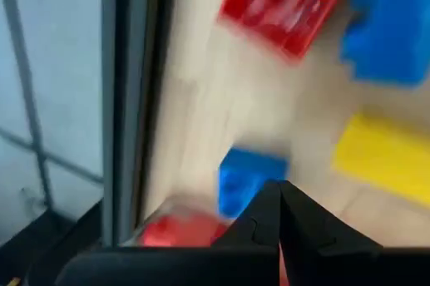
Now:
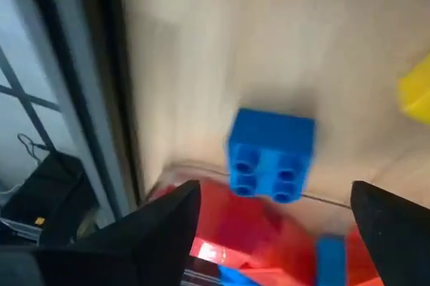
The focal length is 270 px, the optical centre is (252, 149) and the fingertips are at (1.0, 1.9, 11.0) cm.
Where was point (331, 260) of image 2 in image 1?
out of view
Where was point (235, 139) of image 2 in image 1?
[224, 166]
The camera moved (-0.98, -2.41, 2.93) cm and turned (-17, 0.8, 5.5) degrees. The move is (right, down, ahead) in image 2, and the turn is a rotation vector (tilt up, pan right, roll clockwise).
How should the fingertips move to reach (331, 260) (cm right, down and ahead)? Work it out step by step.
In image 1: out of view, so can't triangulate
Estimated depth: about 16.4 cm
Right of the camera = (x - centre x) * depth / focal length = (331 - 252) * 16.4 / 270 = 4.8 cm
Down from the camera = (y - centre y) * depth / focal length = (260 - 149) * 16.4 / 270 = 6.7 cm
Offset = (right, down, depth) - fingertips = (4.8, 6.7, 16.4) - (1.0, 1.9, 11.0) = (3.8, 4.8, 5.4) cm
Between the fingers? no
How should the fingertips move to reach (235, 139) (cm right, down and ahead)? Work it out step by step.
In image 1: (224, 166)
Lens distortion: small
Corrected for the turn = (224, 166) rotated by (17, -0.8, -5.5) degrees = (217, 88)
Disparity in y = 88 - 139 = -51 px
Pixels from centre = 88 - 149 = -61 px
Depth = (focal length * move down - pixels from centre * move ahead) / disparity = (270 * (-2.41) - (-61) * 2.93) / (-51) = (-650.7 - (-178.73)) / (-51) = -471.97 / (-51) = 9.3 cm
Right of the camera = (x - centre x) * depth / focal length = (235 - 252) * 9.3 / 270 = -0.6 cm
Down from the camera = (y - centre y) * depth / focal length = (139 - 149) * 9.3 / 270 = -0.3 cm
Offset = (right, down, depth) - fingertips = (-0.6, -0.3, 9.3) - (1.0, 1.9, 11.0) = (-1.6, -2.2, -1.7) cm
Between the fingers? no
